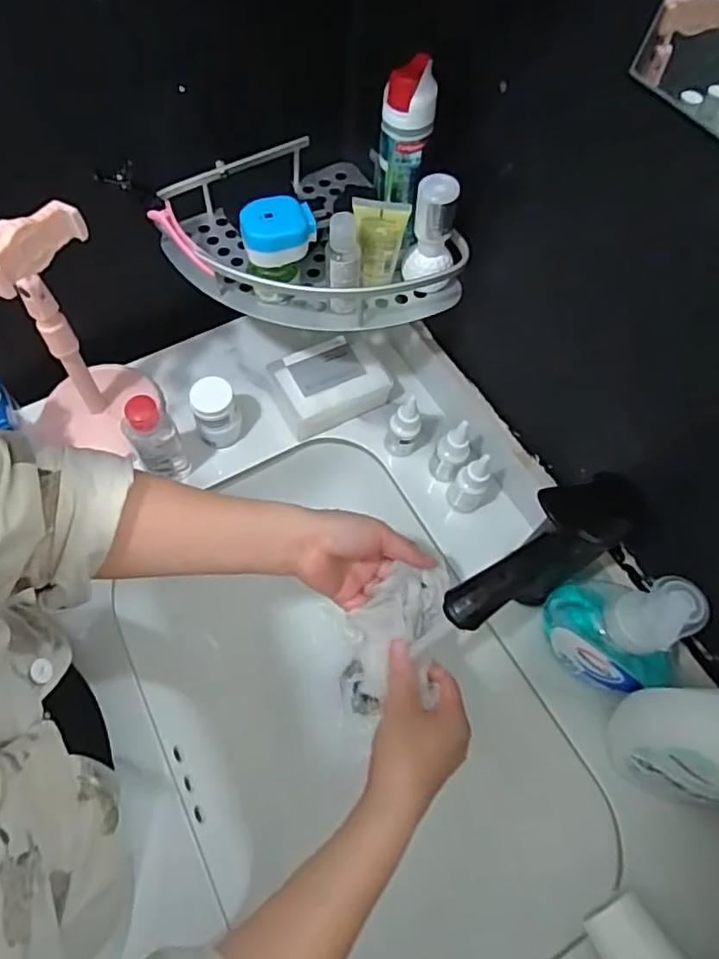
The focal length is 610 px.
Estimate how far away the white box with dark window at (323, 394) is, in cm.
63.7
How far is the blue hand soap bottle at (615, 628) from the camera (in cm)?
44.7
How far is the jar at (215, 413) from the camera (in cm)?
60.4
